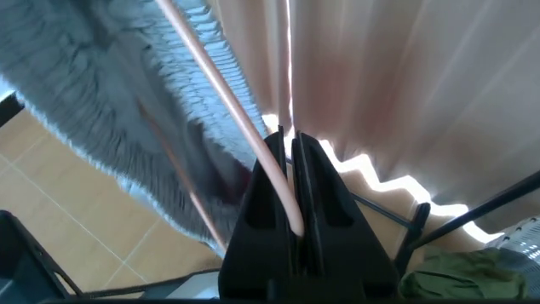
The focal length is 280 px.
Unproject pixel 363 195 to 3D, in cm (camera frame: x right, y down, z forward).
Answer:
(35.2, 16.5, 104.6)

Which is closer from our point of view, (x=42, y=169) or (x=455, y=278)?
(x=455, y=278)

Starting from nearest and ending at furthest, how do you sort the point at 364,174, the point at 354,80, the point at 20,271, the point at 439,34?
1. the point at 20,271
2. the point at 439,34
3. the point at 354,80
4. the point at 364,174

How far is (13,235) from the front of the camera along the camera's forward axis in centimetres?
40.8

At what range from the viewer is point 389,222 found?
3.231ft

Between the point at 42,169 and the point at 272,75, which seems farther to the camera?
the point at 42,169

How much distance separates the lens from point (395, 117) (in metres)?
0.839

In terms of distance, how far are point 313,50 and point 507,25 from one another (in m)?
0.394

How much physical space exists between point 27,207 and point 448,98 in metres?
1.671

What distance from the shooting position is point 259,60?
848mm

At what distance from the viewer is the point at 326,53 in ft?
2.405

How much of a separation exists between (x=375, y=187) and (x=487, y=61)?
0.584 metres

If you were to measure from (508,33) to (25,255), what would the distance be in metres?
0.888

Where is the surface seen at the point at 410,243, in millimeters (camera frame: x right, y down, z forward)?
(463, 304, 910)

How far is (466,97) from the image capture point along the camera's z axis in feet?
2.172

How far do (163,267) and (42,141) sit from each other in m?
0.945

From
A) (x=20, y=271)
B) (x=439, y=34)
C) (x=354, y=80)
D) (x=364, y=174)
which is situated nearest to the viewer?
(x=20, y=271)

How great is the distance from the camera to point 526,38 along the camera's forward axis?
1.650ft

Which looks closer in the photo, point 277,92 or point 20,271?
point 20,271

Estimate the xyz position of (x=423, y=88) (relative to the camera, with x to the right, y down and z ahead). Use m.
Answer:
(0.392, -0.161, 0.704)

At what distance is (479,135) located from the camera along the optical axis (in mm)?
745

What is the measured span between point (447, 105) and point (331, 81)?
308 millimetres

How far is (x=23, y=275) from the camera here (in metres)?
0.385
